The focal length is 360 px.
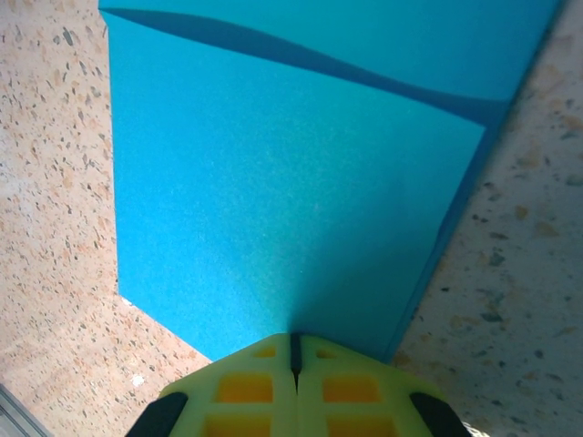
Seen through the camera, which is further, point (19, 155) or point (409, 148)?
point (19, 155)

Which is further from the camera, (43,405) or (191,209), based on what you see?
(43,405)

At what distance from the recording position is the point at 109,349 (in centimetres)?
15.3

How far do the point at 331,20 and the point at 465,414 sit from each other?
0.083 m

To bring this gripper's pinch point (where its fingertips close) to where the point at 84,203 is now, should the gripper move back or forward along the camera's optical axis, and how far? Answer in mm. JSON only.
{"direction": "forward", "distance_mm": 33}

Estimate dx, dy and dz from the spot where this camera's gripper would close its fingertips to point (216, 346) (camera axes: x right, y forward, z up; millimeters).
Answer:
(-25, 18, -4)

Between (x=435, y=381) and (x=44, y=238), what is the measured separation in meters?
0.159

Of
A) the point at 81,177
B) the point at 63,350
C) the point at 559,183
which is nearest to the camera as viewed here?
the point at 559,183

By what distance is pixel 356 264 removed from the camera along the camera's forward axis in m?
0.074

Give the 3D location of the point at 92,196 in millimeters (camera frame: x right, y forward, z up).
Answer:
(-69, 122, 9)

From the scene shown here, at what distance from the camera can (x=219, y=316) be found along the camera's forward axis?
104 mm

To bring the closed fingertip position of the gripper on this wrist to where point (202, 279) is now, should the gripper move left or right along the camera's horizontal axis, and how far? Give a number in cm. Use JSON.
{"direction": "left", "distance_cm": 2.7}

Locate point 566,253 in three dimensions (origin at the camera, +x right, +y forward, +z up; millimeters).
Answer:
(44, 57, -5)

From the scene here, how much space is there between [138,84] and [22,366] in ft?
0.758

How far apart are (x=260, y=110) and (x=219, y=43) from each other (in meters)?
0.017

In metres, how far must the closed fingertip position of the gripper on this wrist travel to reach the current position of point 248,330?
0.016

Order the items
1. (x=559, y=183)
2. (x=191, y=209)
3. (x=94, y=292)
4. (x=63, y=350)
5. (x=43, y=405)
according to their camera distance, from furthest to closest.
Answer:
(x=43, y=405)
(x=63, y=350)
(x=94, y=292)
(x=191, y=209)
(x=559, y=183)

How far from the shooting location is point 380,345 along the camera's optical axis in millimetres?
79

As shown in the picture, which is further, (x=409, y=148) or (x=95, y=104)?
(x=95, y=104)

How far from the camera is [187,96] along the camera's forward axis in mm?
84

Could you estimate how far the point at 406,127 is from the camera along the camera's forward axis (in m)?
0.061

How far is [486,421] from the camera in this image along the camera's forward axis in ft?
0.240

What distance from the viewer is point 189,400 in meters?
0.061

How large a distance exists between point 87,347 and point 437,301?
16.1 centimetres

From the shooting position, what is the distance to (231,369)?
2.82 inches

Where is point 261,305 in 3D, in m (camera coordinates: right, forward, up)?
(-0.008, 0.093, -0.022)
